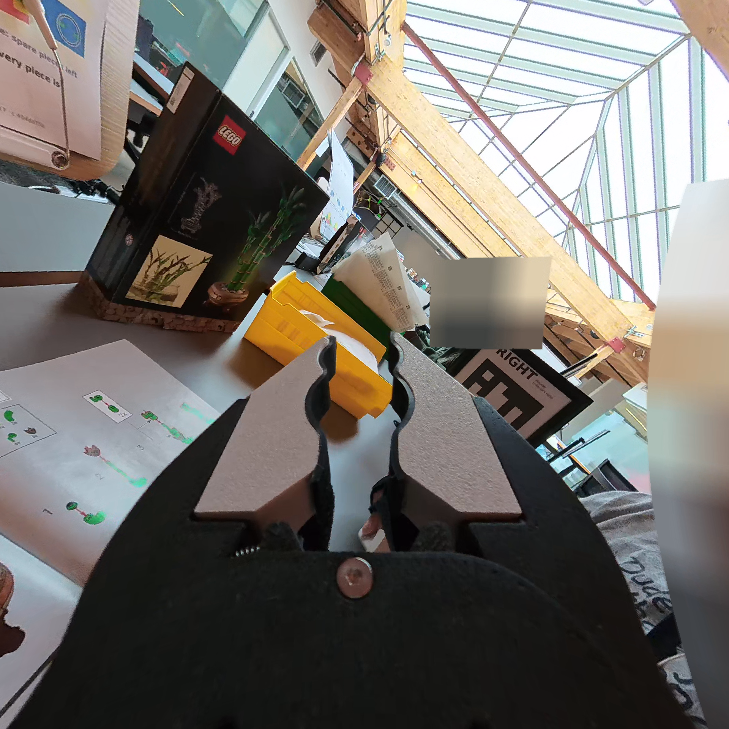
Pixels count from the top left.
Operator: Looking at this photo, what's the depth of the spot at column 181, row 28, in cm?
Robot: 392.0 cm
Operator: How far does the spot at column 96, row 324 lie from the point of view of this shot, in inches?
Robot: 13.0 in
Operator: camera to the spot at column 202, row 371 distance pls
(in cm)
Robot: 39.2 cm
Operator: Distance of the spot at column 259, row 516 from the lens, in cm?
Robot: 6.3 cm
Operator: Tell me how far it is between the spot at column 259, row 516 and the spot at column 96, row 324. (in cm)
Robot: 38.4 cm
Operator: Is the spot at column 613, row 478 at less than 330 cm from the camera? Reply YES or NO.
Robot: YES
